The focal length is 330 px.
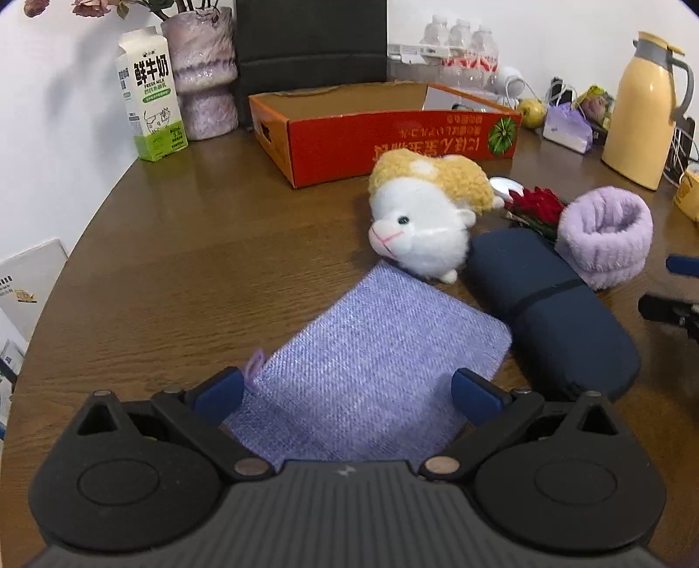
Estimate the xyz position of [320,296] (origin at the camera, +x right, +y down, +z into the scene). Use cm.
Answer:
(-1.7, 0.3, 20.3)

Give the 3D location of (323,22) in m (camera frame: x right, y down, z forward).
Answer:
(-0.040, -0.444, 0.400)

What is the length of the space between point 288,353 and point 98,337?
0.476 ft

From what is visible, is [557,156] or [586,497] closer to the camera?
[586,497]

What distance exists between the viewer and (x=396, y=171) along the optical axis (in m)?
0.22

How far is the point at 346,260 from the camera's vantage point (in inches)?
9.01

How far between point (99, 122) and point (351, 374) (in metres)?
0.72

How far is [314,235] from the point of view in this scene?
0.25 m

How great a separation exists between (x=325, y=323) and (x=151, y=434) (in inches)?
4.49

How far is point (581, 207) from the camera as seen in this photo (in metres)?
0.18

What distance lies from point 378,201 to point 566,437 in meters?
0.18

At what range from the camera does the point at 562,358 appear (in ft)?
0.45

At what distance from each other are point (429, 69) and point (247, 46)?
33.0 centimetres

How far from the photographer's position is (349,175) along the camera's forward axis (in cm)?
32.3

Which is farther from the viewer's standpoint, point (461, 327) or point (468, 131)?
point (468, 131)

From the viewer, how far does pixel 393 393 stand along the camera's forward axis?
14.8 centimetres

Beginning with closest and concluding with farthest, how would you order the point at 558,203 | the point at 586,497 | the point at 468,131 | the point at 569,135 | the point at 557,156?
the point at 586,497, the point at 558,203, the point at 468,131, the point at 557,156, the point at 569,135

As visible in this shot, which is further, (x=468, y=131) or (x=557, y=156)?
(x=557, y=156)

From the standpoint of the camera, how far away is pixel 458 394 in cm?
13.0

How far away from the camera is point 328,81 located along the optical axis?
1.554 feet

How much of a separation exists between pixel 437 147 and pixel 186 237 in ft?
0.93

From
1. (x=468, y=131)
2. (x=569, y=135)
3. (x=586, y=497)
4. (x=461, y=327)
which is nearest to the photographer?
(x=586, y=497)

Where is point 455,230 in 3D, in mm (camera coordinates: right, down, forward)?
(64, -37, 185)
